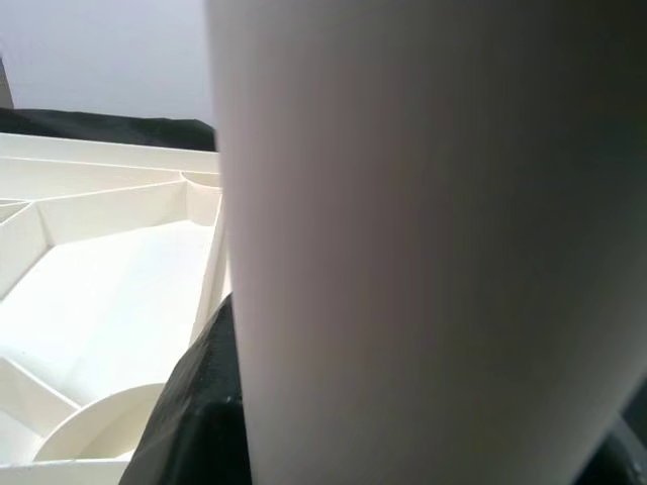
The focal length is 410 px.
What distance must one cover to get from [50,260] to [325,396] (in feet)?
0.889

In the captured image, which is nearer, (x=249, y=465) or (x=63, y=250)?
(x=249, y=465)

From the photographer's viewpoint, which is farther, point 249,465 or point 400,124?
point 249,465

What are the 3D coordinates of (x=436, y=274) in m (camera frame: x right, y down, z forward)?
(0.014, 0.004, 0.050)

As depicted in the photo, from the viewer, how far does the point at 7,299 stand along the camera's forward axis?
234mm

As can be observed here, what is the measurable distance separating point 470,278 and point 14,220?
284mm

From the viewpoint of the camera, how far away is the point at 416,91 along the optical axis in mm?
44

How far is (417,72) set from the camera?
0.044m

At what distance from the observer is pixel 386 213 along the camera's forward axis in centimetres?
4.9

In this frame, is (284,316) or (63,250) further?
(63,250)

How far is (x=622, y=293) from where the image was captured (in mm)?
52

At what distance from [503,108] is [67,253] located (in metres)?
0.298

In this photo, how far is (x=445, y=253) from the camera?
0.049 m

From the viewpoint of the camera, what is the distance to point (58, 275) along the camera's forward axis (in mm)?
254

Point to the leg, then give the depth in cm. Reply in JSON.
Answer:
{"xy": [424, 243], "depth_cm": 4.9}

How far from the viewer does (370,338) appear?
0.181 ft

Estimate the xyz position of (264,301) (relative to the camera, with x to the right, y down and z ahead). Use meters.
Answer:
(-0.009, 0.009, 0.060)

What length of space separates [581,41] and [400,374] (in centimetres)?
4.4
